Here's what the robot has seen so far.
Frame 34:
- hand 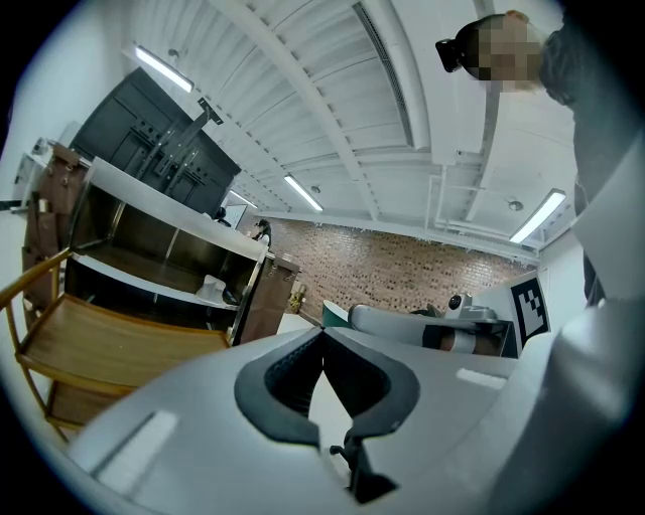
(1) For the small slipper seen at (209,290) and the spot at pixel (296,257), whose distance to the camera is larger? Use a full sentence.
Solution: Of the small slipper seen at (209,290) and the spot at pixel (296,257), the one with the larger depth is the spot at pixel (296,257).
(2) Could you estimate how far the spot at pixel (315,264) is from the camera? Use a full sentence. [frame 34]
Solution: The estimated depth of the spot at pixel (315,264) from the camera is 3.97 metres.
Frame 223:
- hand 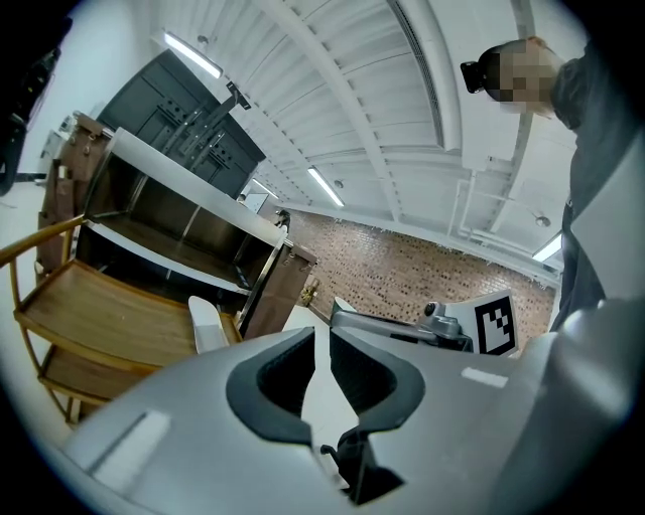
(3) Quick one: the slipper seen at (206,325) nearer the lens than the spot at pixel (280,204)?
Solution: yes
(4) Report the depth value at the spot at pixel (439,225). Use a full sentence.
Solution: The spot at pixel (439,225) appears at a camera distance of 2.74 metres.
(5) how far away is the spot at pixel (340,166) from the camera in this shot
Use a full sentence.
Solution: The distance between the lens and the spot at pixel (340,166) is 2.86 metres.
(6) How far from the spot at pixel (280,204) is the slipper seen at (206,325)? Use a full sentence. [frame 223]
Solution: Measured point to point, the slipper seen at (206,325) and the spot at pixel (280,204) are 6.53 metres apart.
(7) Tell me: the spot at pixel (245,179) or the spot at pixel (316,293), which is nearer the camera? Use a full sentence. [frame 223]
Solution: Of the two, the spot at pixel (245,179) and the spot at pixel (316,293), the one nearest the camera is the spot at pixel (245,179).
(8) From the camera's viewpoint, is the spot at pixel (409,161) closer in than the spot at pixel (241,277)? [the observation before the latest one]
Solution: no
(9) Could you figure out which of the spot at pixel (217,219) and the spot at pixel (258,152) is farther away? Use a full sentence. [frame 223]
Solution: Comparing the spot at pixel (258,152) and the spot at pixel (217,219), the more distant object is the spot at pixel (258,152).
